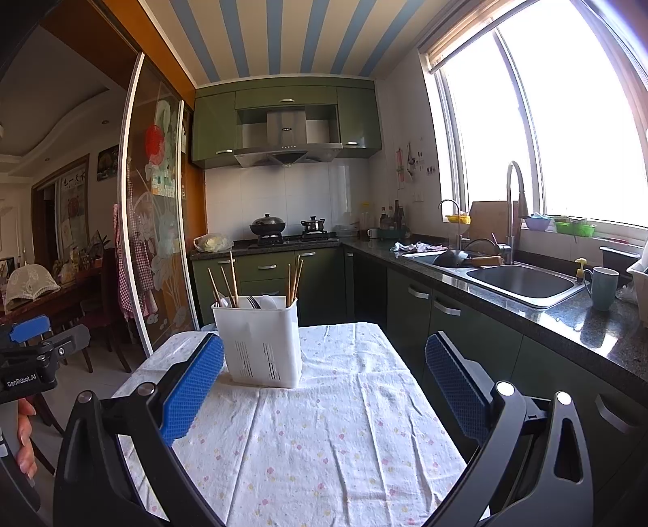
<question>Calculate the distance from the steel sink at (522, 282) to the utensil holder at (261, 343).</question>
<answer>~97.6 centimeters</answer>
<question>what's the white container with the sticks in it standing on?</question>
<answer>it's on a table covered with a white patterned cloth.</answer>
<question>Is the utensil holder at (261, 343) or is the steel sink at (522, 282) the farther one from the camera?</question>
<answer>The steel sink</answer>
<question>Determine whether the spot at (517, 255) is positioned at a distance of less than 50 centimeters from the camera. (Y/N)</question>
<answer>N</answer>
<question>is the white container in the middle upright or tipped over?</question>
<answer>upright</answer>
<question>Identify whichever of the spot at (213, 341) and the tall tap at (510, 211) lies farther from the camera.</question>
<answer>The tall tap at (510, 211)</answer>
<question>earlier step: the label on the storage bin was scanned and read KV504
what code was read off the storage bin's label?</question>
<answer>KV504</answer>
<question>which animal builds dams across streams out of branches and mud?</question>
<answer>a beaver</answer>
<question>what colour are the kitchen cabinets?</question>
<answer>dark olive green</answer>
